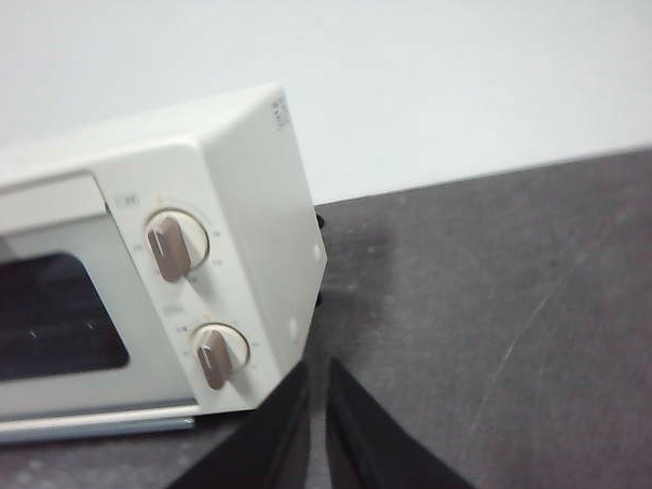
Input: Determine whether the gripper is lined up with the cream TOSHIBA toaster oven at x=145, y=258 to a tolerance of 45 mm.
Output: no
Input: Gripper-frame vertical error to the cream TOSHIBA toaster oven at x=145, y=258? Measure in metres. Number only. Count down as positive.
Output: 0.030
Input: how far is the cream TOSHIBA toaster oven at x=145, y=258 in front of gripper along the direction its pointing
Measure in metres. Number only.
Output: 0.157
